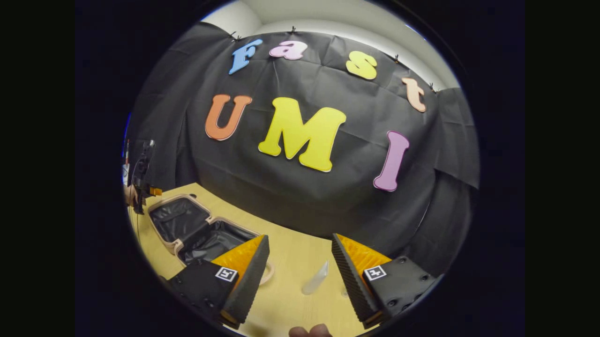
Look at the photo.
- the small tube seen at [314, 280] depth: 0.280 meters
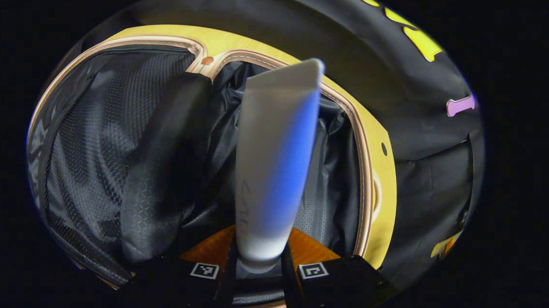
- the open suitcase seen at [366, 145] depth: 0.186 meters
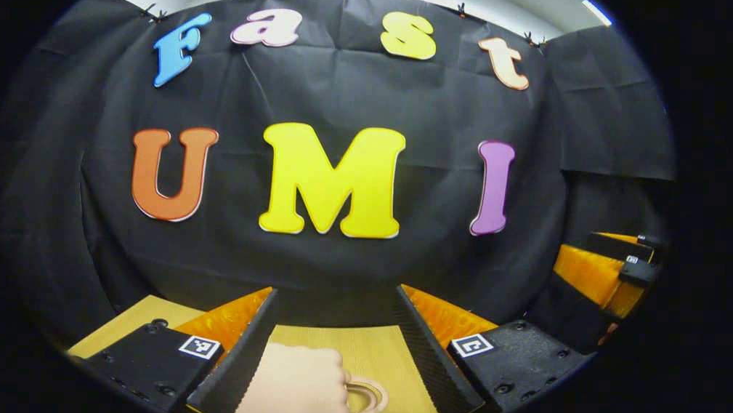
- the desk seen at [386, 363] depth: 0.467 meters
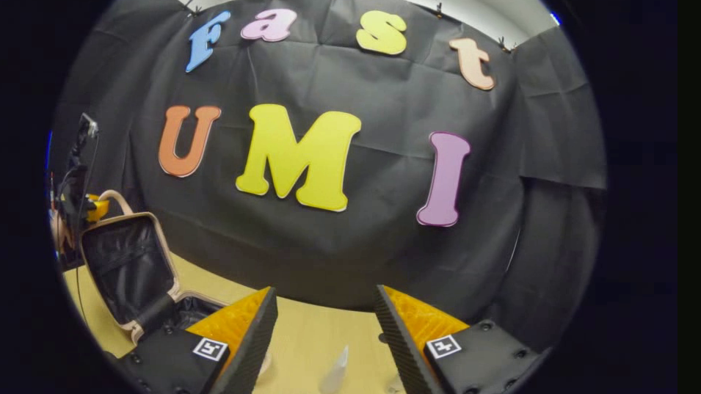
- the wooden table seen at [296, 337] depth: 0.497 meters
